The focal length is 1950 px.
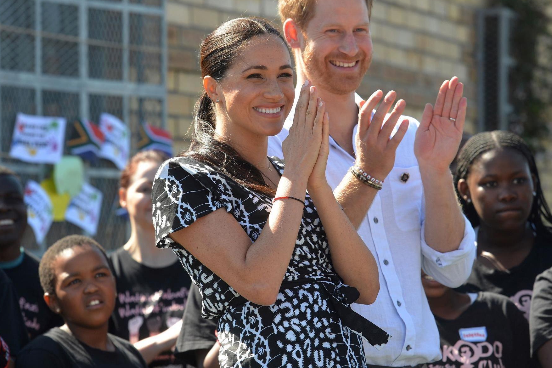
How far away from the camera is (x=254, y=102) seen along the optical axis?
17.3ft

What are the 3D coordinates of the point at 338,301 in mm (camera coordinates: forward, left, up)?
(5108, -165, -307)

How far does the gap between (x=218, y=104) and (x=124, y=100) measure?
9.59 metres

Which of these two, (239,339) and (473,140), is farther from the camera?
(473,140)

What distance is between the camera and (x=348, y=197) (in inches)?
218

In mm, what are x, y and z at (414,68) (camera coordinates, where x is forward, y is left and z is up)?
(21118, -1504, 1253)

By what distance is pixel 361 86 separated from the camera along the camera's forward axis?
18744 millimetres

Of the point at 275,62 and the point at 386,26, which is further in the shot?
the point at 386,26

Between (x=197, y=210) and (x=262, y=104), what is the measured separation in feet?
1.67

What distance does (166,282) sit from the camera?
27.8ft

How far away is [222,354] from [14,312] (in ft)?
7.26

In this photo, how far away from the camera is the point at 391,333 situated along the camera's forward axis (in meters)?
5.89

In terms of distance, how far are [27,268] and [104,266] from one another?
88cm

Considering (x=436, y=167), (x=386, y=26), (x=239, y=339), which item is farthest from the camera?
(x=386, y=26)

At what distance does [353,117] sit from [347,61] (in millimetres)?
288

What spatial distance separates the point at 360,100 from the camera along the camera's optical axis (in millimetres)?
6666

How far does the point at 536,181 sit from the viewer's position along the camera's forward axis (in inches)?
335

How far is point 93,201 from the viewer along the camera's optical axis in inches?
563

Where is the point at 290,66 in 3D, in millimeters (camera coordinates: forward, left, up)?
(5435, -39, 329)

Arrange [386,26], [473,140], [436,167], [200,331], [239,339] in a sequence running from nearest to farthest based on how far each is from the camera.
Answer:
[239,339] → [436,167] → [200,331] → [473,140] → [386,26]

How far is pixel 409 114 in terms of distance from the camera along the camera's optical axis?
20.3 metres

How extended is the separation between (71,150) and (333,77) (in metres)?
8.05

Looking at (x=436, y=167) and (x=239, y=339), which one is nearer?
(x=239, y=339)
